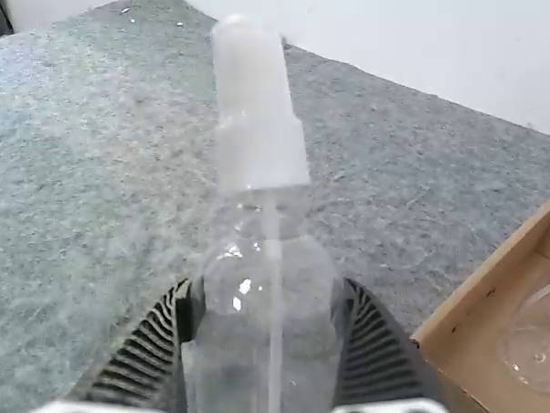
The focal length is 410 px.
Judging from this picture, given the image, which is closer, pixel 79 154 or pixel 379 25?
pixel 79 154

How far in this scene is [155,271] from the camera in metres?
0.293

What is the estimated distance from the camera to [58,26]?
62.3 centimetres

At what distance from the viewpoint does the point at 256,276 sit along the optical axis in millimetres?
117

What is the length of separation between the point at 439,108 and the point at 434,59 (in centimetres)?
5.6

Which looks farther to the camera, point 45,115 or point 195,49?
point 195,49

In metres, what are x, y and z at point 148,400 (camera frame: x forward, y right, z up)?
(0.085, -0.026, -0.039)

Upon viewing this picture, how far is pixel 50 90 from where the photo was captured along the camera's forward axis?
47.6 centimetres

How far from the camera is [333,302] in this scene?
0.384 feet

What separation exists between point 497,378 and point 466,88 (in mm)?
326

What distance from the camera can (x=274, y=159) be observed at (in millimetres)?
109

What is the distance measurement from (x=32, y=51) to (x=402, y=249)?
540 mm

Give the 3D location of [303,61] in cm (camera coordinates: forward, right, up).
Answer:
(53.7, 3.8, 18.9)

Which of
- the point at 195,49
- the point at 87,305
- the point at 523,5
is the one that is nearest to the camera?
the point at 87,305

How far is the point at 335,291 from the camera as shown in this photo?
118 mm

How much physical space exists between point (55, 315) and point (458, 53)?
0.448 metres

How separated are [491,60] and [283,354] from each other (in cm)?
42.5

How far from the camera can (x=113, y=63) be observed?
0.529 m

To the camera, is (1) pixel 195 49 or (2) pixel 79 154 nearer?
(2) pixel 79 154

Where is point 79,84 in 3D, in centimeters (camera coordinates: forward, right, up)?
(48.7, -22.7, 14.2)

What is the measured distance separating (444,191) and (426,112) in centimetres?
12.9

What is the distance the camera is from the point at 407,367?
0.088 meters

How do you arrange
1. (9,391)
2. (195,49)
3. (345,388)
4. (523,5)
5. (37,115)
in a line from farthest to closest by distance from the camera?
(195,49) > (37,115) > (523,5) > (9,391) > (345,388)
